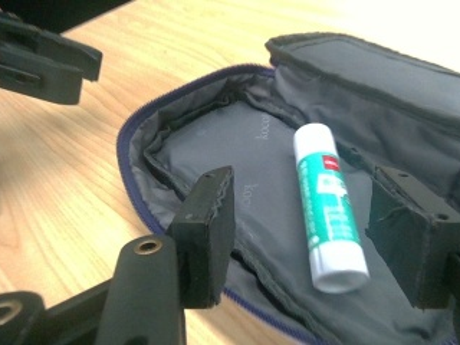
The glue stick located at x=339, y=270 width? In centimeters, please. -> 2.3
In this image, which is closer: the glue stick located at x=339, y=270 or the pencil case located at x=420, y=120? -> glue stick
